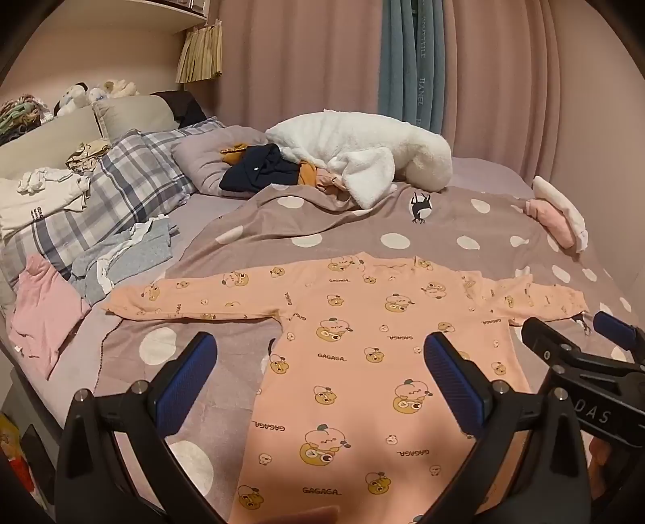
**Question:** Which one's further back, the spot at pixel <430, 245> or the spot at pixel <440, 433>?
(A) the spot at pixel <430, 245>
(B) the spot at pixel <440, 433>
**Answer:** A

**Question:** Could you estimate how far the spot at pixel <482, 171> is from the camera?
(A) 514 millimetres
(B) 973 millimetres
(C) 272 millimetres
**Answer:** B

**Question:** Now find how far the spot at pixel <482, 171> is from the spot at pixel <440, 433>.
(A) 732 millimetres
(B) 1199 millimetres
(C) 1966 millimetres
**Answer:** B

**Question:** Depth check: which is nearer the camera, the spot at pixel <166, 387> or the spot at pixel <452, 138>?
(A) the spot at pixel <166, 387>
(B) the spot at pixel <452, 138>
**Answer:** A

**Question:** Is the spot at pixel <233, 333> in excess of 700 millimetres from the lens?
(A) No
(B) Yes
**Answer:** A

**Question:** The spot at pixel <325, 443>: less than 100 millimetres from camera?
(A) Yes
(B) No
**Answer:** B

